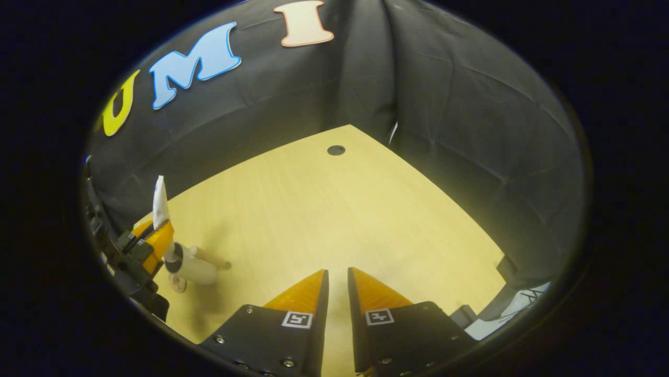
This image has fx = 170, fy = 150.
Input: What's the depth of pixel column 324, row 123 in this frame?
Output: ~55.0 cm
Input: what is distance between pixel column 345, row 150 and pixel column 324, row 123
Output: ~16.8 cm
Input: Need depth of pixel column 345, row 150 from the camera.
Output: ~48.7 cm
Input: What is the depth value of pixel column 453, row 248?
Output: ~26.9 cm
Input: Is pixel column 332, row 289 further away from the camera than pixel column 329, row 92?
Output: No
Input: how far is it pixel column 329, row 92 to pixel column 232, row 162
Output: ~42.5 cm
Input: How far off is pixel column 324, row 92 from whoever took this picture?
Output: ~45.1 cm
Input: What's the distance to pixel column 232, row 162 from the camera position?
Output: ~51.3 cm
